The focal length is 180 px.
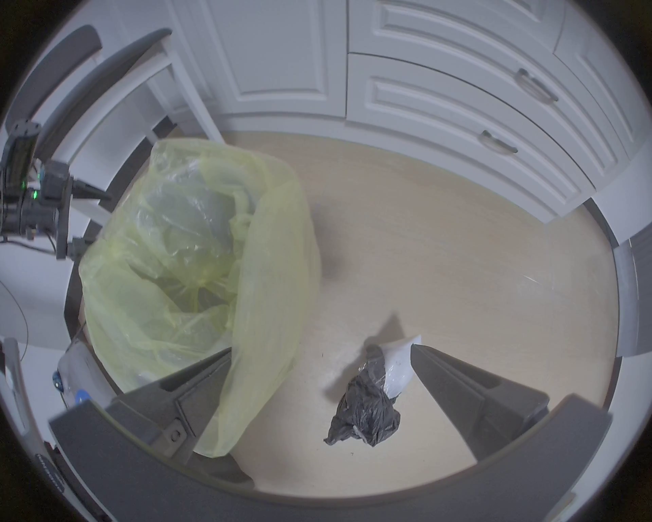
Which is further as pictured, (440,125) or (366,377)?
(440,125)

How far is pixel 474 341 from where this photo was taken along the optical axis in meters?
0.296

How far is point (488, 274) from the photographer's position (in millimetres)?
337

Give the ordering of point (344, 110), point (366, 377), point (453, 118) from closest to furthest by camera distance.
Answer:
point (366, 377)
point (453, 118)
point (344, 110)

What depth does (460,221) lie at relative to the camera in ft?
1.257

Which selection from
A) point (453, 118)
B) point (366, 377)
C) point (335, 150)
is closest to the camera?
point (366, 377)

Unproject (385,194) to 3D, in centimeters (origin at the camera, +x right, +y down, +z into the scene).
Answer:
(15.2, -16.8, 41.5)

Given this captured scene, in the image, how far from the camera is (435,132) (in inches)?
13.24

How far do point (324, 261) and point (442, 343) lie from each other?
30.3 centimetres

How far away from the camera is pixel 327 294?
0.348 m

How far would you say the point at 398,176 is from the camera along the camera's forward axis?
1.414ft

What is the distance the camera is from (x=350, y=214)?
401 millimetres

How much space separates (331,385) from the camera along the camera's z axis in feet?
0.959

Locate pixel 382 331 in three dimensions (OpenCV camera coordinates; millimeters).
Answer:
(110, 136, 320)

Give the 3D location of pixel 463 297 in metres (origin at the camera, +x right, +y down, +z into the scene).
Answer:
(0.305, 0.080, 0.327)

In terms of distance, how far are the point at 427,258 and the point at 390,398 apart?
0.938ft

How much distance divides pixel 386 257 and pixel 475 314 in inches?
9.73

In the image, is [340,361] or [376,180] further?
[376,180]

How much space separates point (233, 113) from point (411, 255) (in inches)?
28.18

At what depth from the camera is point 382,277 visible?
35.2cm

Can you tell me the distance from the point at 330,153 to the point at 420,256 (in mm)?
380

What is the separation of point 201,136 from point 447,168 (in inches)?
36.41

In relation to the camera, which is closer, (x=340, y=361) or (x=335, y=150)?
(x=340, y=361)
